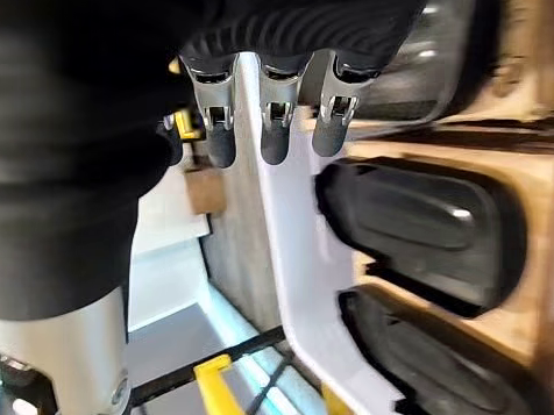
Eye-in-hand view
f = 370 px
Which one is closer up, point column 534, row 55 or point column 100, row 236? Answer in a sentence. Answer: Point column 100, row 236 sits closer.
What's the camera depth reading for point column 26, row 63 (cm)? A rough figure will do. Tell me briefly. Answer: About 4 centimeters from the camera.
How far is point column 297, row 51 from where the picture was taken (cm)? A rough figure will do. Tell me briefly. Answer: Approximately 9 centimeters.
Can you tell me whether point column 276, row 72 or point column 250, row 18 is closer to the camera? Answer in a sentence. Answer: Point column 250, row 18 is in front.
Estimate the real-world distance between point column 534, row 55 and point column 276, row 72. In cm, please. A rough figure will do. Tell me briefly. Answer: Best guess: 24 centimeters.
Kindly provide the distance between point column 250, row 18 and point column 100, row 236. In cm, please. A rough figure will do. Tell me briefly. Answer: About 5 centimeters apart.
Find the depth of point column 233, row 63. In cm, please. A rough figure will do. Tell me briefly. Answer: About 14 centimeters.
